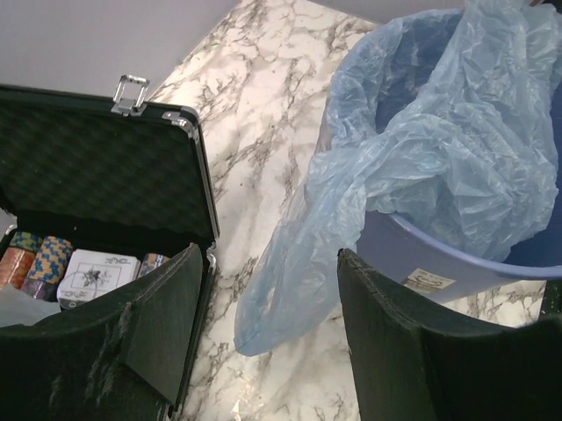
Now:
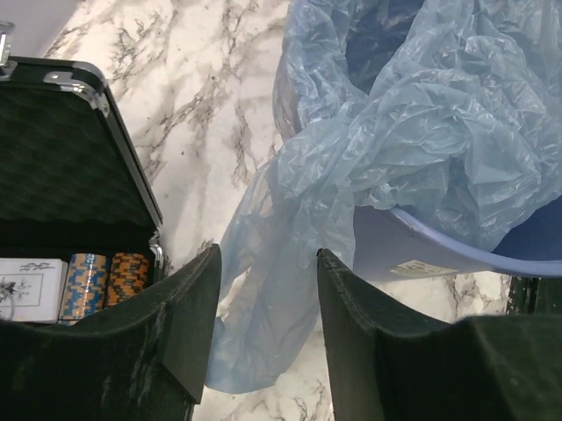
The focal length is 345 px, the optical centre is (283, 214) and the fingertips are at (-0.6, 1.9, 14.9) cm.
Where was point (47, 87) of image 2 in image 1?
[163, 121]
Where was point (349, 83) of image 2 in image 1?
[372, 130]
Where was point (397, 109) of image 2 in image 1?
[401, 134]
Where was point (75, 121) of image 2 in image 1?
[173, 147]
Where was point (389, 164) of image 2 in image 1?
[392, 178]
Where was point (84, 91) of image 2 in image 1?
[186, 125]
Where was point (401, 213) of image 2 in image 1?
[400, 220]
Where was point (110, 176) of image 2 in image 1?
[187, 192]
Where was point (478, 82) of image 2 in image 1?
[459, 129]
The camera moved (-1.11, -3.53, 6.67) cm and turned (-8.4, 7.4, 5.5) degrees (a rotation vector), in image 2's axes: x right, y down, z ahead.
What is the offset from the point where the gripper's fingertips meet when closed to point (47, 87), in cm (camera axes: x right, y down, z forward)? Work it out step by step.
Same point in image 1: (163, 121)
Lens distortion: small
With the camera's turn undone = (163, 121) rotated by (8.4, -7.4, -5.5) degrees = (90, 72)
Disparity in x = 90 - 47 = 43 px
Pixels from centre = 90 - 283 = -193 px
Depth = (focal length × move right - pixels from centre × move ahead) / disparity = (345 × (-1.11) - (-193) × 6.67) / 43 = (-382.95 - (-1287.31)) / 43 = 904.36 / 43 = 21.0 cm
Right of the camera ≈ -14.5 cm
Down from the camera ≈ -7.9 cm
Offset = (right, down, depth) - fingertips = (-14.5, -7.9, 21.0) - (-0.6, 1.9, 14.9) = (-13.9, -9.8, 6.1) cm
Is that point where the fingertips would close? no
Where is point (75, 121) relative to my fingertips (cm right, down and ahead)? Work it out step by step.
Same point in image 1: (173, 147)
Lens distortion: small
With the camera's turn undone = (173, 147) rotated by (8.4, -7.4, -5.5) degrees = (107, 102)
Disparity in x = 107 - 75 = 32 px
Pixels from centre = 107 - 283 = -176 px
Depth = (focal length × move right - pixels from centre × move ahead) / disparity = (345 × (-1.11) - (-176) × 6.67) / 32 = (-382.95 - (-1173.92)) / 32 = 790.97 / 32 = 24.7 cm
Right of the camera ≈ -15.1 cm
Down from the camera ≈ -6.7 cm
Offset = (right, down, depth) - fingertips = (-15.1, -6.7, 24.7) - (-0.6, 1.9, 14.9) = (-14.5, -8.6, 9.8) cm
Is that point where the fingertips would close? no
